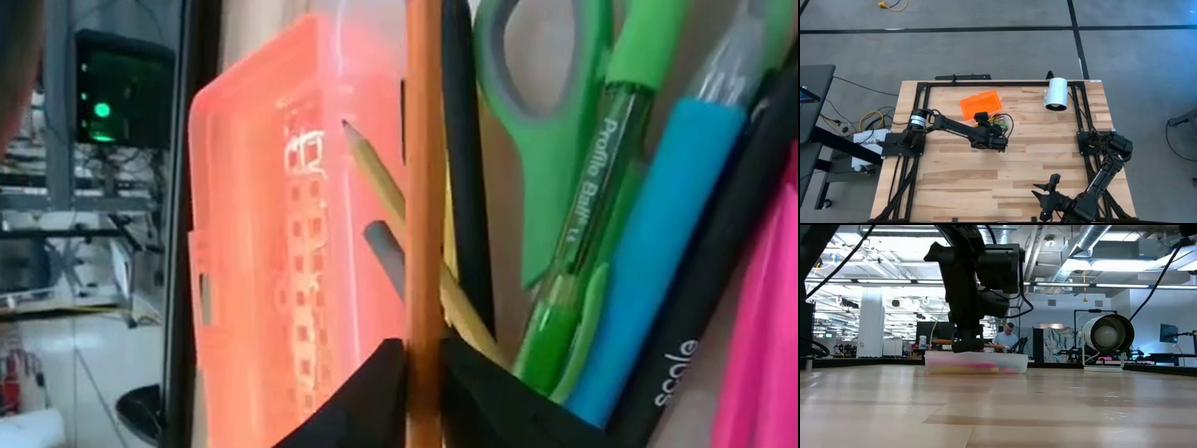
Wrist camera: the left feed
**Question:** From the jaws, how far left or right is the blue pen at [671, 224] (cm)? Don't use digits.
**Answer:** Right by five centimetres

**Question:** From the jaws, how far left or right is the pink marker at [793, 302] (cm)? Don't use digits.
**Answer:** Right by six centimetres

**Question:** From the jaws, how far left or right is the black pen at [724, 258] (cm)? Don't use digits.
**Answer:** Right by six centimetres

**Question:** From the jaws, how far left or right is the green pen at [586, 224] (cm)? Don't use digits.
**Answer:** Right by four centimetres

